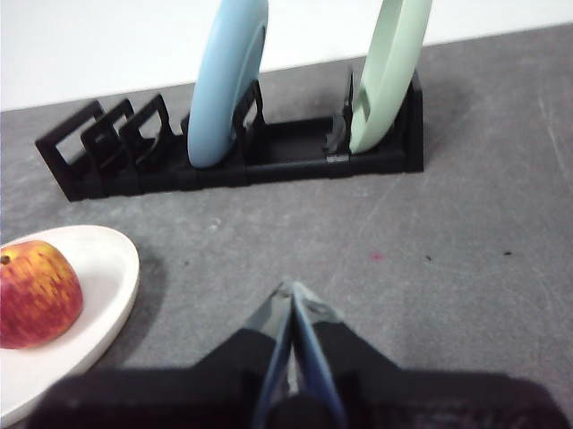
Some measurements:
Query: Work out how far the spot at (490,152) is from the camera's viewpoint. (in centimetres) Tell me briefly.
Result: The camera sees the spot at (490,152) at a depth of 39 centimetres.
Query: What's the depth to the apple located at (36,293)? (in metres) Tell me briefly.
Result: The apple located at (36,293) lies at roughly 0.27 metres from the camera.
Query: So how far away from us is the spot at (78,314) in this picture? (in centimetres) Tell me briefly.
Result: In camera coordinates, the spot at (78,314) has a depth of 30 centimetres.
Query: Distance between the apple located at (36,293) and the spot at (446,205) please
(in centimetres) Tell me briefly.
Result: The apple located at (36,293) and the spot at (446,205) sit about 31 centimetres from each other.
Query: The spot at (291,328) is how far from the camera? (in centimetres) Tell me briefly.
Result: The camera is separated from the spot at (291,328) by 11 centimetres.
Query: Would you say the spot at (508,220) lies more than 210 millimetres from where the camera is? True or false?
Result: true
